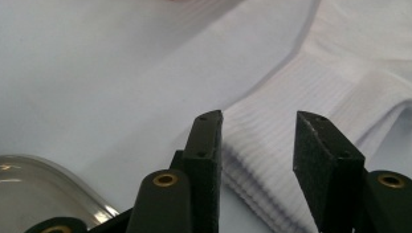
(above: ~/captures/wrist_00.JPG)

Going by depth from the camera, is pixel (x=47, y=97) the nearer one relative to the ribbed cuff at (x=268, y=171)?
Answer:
No.
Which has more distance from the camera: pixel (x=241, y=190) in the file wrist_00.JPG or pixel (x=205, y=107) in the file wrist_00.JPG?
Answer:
pixel (x=205, y=107) in the file wrist_00.JPG
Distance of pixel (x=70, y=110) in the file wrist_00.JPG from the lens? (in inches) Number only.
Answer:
5.8
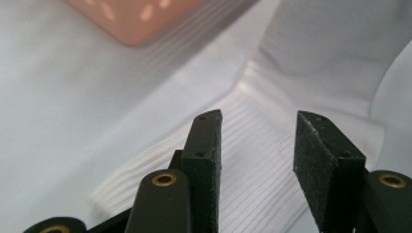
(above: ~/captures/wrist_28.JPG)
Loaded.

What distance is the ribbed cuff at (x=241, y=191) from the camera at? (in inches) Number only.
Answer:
5.6
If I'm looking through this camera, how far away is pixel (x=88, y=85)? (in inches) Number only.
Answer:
6.3
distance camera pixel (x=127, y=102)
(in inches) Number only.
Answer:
6.3
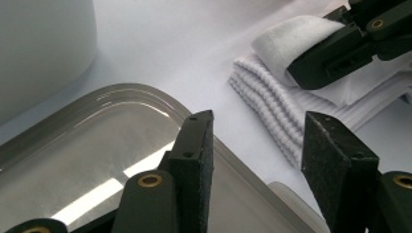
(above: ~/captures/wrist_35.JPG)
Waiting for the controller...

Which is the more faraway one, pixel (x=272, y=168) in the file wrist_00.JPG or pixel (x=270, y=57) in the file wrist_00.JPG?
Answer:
pixel (x=270, y=57) in the file wrist_00.JPG
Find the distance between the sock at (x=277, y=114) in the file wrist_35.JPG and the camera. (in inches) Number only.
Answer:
6.2
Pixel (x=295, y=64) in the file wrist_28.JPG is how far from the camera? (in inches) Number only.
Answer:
6.9
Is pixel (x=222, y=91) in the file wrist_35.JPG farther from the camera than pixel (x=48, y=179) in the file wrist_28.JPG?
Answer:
Yes.
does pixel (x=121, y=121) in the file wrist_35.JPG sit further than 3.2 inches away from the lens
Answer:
Yes.
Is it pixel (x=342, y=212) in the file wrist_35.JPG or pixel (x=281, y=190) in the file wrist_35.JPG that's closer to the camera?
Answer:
pixel (x=342, y=212) in the file wrist_35.JPG
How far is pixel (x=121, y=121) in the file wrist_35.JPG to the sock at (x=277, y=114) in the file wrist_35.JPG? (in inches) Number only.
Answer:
3.3
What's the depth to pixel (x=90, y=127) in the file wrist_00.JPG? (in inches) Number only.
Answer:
5.7
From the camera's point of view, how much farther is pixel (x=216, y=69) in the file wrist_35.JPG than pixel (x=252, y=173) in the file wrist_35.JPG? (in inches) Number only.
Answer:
1.3
